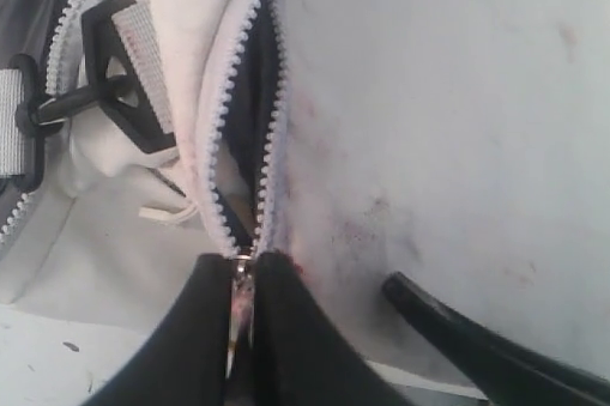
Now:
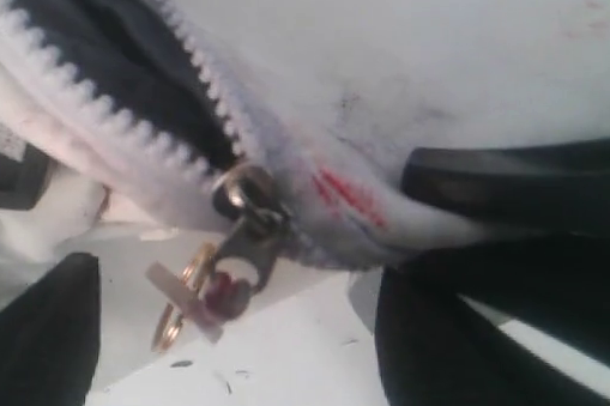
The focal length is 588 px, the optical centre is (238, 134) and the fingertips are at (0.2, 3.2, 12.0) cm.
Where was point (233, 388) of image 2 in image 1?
[92, 390]
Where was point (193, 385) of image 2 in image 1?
[62, 367]
